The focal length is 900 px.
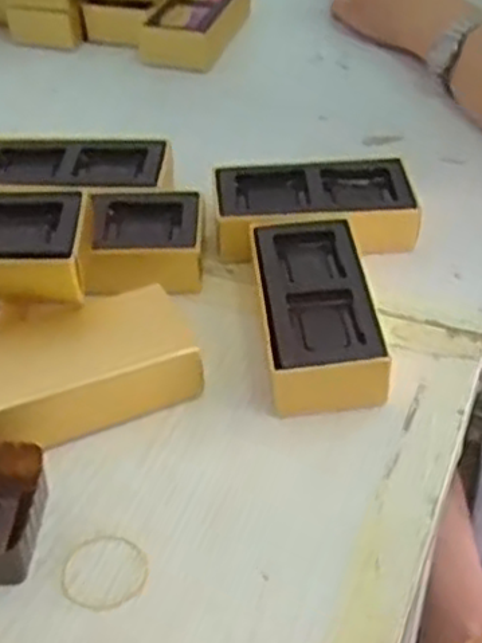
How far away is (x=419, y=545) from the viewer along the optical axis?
0.374 meters

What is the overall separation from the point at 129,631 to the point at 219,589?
38 millimetres

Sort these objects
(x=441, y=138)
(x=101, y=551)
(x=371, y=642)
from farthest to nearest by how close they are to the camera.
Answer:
(x=441, y=138)
(x=101, y=551)
(x=371, y=642)

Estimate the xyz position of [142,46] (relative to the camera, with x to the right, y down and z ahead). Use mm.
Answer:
(-76, -215, 709)

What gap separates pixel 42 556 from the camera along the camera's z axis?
38.0 centimetres

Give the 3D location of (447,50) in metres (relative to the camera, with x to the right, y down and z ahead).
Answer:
(0.145, -0.190, 0.621)

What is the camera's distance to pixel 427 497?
0.390 m

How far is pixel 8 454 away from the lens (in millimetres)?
392

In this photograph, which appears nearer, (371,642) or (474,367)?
(371,642)

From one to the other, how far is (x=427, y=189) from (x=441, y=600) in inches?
19.61

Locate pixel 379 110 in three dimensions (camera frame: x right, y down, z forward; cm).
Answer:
(9.8, -14.8, 62.9)

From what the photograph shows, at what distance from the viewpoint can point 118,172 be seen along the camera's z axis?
1.828 feet

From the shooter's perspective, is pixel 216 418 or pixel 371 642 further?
pixel 216 418

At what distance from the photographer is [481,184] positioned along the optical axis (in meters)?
0.561

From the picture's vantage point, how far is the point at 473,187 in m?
0.558

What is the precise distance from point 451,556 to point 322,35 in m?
0.517

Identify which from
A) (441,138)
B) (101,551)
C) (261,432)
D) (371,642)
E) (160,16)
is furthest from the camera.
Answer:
(160,16)

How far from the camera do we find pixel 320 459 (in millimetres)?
410

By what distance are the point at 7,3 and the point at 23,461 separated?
45.8 cm

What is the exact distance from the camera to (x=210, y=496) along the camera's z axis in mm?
398

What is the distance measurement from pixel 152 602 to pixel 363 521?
94 mm

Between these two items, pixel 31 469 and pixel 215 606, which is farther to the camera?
pixel 31 469

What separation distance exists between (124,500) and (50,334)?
92mm
